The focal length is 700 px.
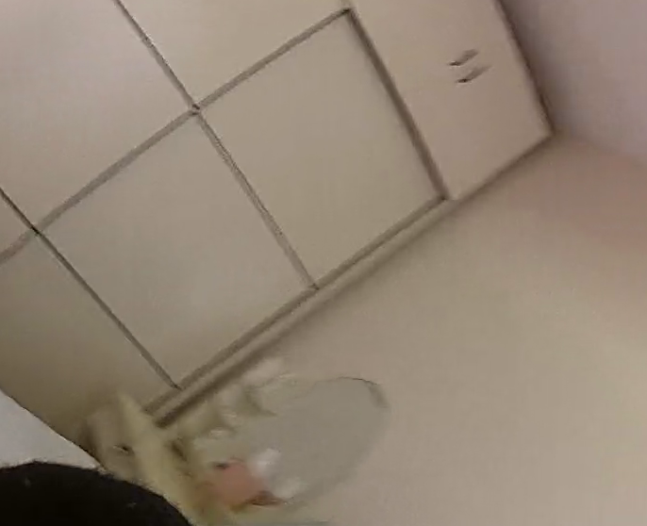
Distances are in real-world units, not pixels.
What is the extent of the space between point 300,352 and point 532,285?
0.790 meters

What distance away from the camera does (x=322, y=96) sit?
2.212 metres

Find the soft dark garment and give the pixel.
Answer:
(39, 521)

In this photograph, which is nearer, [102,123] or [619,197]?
[102,123]

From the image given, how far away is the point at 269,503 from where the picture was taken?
1888 mm

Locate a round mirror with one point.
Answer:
[329,427]

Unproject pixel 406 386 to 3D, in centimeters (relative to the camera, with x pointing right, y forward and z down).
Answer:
(24.8, 204.1, 35.2)

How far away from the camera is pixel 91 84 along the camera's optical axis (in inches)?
74.63

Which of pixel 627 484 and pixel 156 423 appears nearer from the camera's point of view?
pixel 627 484

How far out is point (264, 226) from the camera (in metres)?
2.316

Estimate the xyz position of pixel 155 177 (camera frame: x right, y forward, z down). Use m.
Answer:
(-0.500, 2.091, -0.266)

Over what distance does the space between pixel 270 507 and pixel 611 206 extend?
146.1cm

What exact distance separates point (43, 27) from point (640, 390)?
1854mm

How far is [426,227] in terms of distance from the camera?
99.65 inches

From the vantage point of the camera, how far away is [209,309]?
234.9 cm

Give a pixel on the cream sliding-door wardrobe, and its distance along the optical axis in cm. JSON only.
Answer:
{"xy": [112, 107], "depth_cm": 194.8}

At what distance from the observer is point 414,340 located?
2166mm

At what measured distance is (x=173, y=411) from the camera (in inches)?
92.43

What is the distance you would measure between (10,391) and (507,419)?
1553mm
